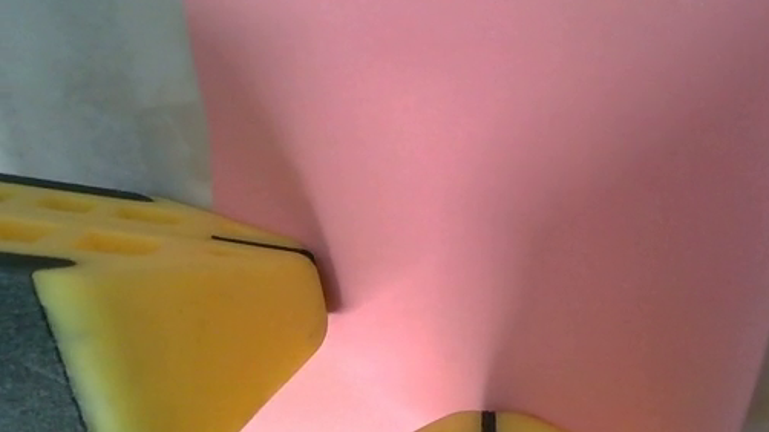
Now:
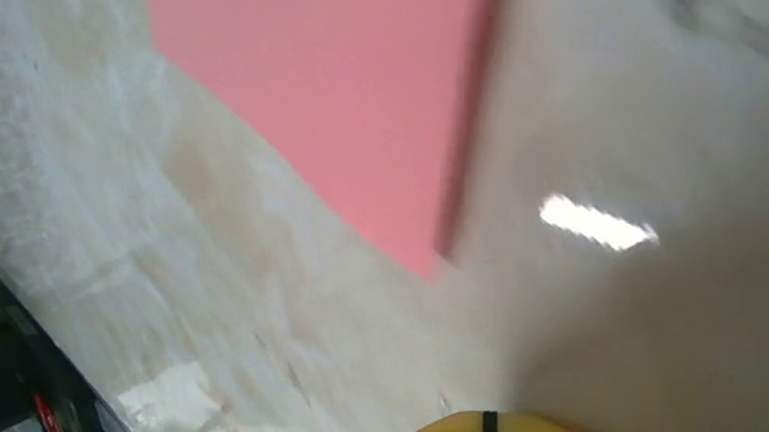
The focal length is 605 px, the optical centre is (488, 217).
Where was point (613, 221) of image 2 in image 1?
out of view
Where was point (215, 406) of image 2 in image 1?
out of view
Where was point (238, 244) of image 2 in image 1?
out of view
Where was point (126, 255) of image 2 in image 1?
out of view
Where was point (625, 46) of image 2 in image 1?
out of view
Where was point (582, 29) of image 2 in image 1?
out of view
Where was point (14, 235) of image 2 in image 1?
out of view
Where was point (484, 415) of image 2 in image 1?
on the gripper
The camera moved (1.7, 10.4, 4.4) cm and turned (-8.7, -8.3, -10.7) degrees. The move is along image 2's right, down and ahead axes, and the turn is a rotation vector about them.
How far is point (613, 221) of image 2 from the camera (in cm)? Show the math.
Match in image 1: out of view, so can't triangulate
Depth ≈ 7.2 cm
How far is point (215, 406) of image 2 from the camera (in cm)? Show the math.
Match in image 1: out of view, so can't triangulate
Depth ≈ 19.1 cm
